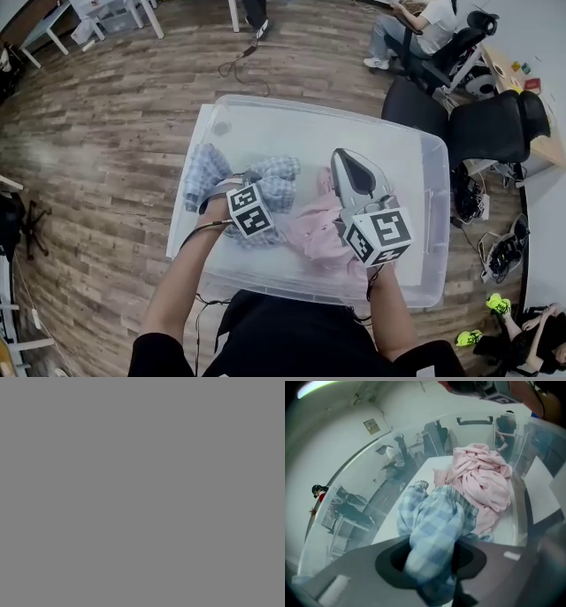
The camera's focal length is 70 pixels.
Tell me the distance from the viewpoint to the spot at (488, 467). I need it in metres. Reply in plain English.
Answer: The spot at (488, 467) sits 0.225m from the camera.
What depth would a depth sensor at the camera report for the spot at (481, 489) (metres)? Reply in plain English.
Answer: From the lens, the spot at (481, 489) is about 0.204m away.
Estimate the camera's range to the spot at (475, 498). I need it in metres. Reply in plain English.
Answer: From the lens, the spot at (475, 498) is about 0.227m away.
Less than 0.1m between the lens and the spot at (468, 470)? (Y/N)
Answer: N
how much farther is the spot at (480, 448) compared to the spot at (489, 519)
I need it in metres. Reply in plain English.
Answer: Behind the spot at (489, 519), at a greater camera distance, sits the spot at (480, 448), by 0.082m.
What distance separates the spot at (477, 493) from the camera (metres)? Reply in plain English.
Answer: The distance between the lens and the spot at (477, 493) is 0.215m.
